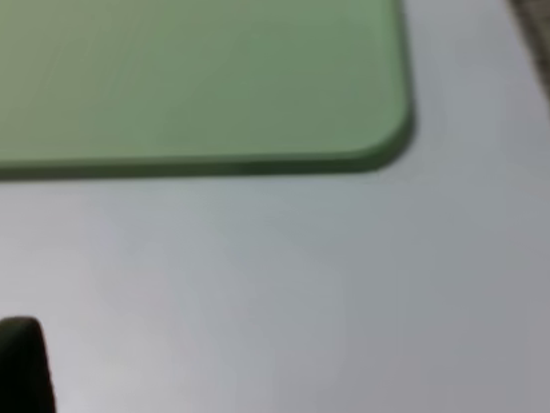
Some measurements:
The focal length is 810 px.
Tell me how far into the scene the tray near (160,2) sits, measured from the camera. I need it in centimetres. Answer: 45 cm
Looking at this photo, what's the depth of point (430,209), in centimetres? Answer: 38 cm
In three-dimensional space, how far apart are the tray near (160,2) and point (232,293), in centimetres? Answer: 18 cm
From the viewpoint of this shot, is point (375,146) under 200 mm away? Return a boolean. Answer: false
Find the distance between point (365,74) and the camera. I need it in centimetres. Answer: 41 cm
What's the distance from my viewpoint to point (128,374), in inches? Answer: 14 in
